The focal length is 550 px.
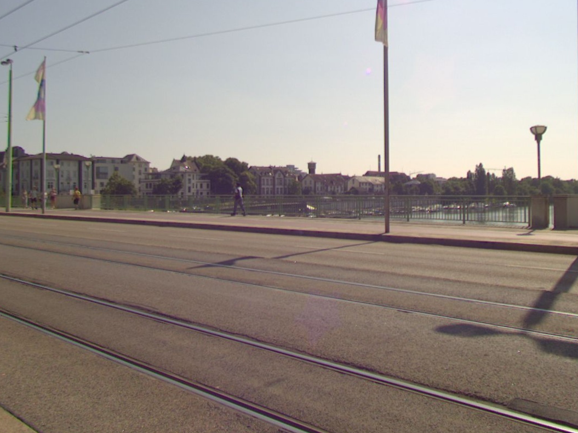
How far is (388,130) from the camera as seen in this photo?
57.2ft

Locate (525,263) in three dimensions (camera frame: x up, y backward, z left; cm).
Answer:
(-95, -1121, -491)

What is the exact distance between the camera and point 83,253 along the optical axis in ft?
40.7

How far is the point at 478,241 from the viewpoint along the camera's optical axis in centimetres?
1479

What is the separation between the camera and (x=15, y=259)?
11410 mm

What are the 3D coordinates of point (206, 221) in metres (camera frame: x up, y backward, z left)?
(-0.21, -25.64, 3.79)

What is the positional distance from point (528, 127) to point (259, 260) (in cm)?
1229

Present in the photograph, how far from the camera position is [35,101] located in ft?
115

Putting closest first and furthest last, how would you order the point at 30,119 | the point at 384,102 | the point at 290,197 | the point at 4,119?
the point at 384,102 < the point at 290,197 < the point at 30,119 < the point at 4,119

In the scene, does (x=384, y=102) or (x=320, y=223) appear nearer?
(x=384, y=102)

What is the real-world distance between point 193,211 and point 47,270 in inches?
894

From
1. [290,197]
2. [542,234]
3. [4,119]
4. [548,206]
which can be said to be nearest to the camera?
[542,234]

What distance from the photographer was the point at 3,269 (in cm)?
1004

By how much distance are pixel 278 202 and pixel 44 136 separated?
17901 millimetres

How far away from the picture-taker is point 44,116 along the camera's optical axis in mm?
35644

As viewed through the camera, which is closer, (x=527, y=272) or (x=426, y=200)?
(x=527, y=272)

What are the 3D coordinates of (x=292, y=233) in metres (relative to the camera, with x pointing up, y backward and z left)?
(-0.58, -19.62, -0.17)

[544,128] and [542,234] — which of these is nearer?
[542,234]

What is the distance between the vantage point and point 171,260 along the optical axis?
11087 millimetres

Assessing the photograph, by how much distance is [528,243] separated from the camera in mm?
13937

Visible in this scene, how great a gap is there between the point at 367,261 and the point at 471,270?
2.21m

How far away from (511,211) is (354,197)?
695 cm

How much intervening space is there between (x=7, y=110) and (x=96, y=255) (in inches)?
1302
